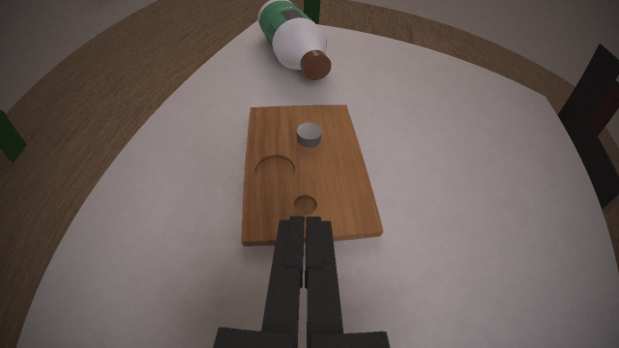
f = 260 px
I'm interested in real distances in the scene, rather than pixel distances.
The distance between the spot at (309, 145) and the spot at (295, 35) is 0.135 m.
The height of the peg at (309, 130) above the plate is 0.009 m.
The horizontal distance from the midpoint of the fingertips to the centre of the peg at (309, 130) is 0.108 m.
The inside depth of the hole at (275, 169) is 0.004 m.
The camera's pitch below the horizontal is 52°.
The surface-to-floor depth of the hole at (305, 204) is 0.005 m.
